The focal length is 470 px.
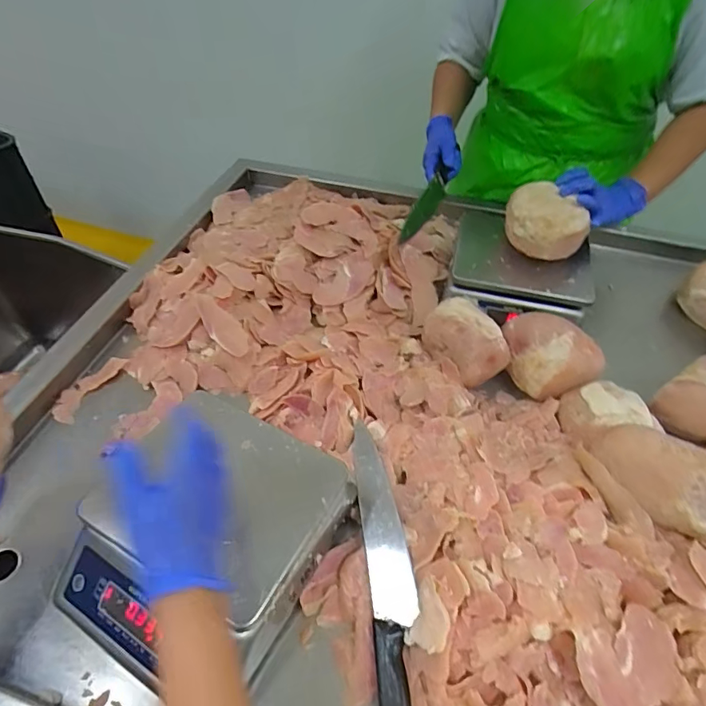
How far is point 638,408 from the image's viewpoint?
2.008 ft

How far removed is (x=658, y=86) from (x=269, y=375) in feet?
2.738

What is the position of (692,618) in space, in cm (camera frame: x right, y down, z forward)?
(33.0, 25.8, 45.2)

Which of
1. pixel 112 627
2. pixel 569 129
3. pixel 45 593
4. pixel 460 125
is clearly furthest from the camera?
pixel 460 125

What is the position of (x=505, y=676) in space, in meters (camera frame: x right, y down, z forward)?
(0.145, 0.310, 0.445)

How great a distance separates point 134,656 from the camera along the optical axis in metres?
0.451

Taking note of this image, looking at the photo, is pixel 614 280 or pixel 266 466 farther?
pixel 614 280

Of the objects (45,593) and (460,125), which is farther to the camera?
(460,125)

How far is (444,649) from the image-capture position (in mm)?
448

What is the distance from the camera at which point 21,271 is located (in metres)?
1.275

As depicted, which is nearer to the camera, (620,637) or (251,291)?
(620,637)

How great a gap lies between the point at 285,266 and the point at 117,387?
0.329 meters

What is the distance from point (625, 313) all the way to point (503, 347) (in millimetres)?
404

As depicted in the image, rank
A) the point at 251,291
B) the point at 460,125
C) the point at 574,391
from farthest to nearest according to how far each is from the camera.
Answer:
the point at 460,125
the point at 251,291
the point at 574,391

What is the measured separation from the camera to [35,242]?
3.903 feet

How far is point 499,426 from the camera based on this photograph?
0.654 m

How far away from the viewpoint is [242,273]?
30.27 inches

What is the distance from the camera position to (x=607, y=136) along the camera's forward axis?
34.36 inches

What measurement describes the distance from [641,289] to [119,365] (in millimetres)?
964

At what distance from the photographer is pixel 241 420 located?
0.540 metres

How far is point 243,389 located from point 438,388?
0.296 metres

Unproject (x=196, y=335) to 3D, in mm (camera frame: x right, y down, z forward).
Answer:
(-236, -27, 703)

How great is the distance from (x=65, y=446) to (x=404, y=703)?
20.90 inches
